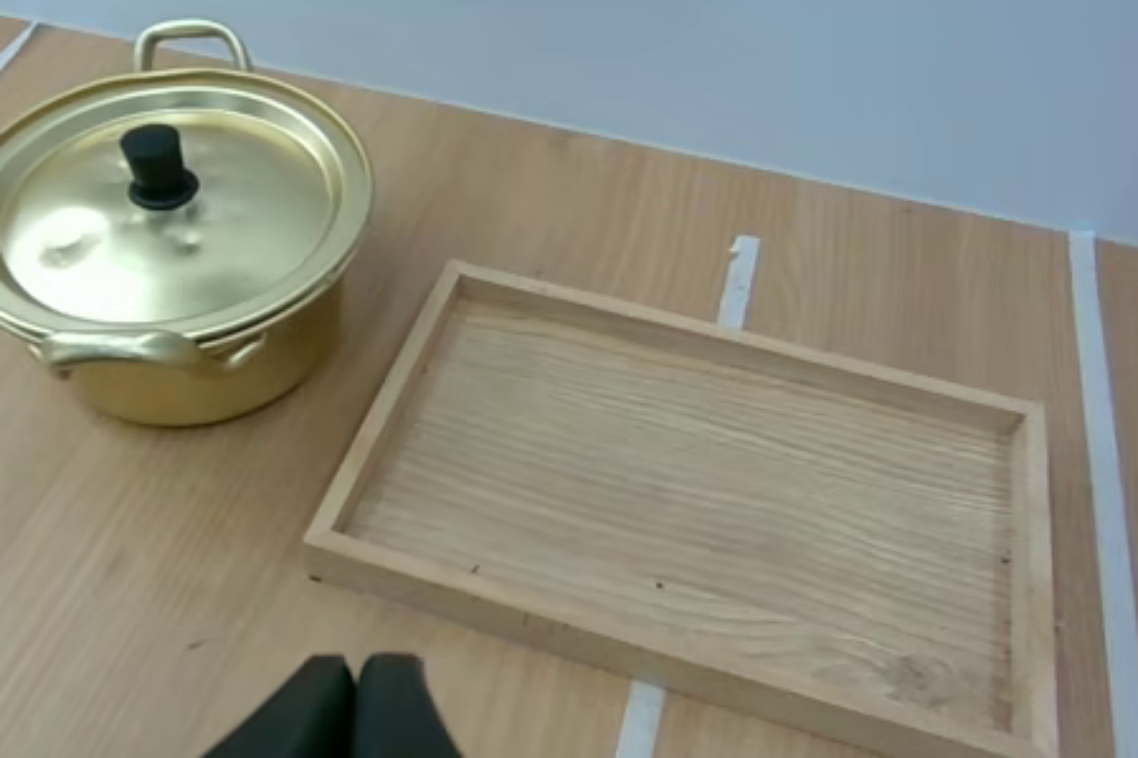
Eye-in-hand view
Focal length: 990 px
Width of the pot located at (158,226) greater than 25 cm? Return a boolean.

false

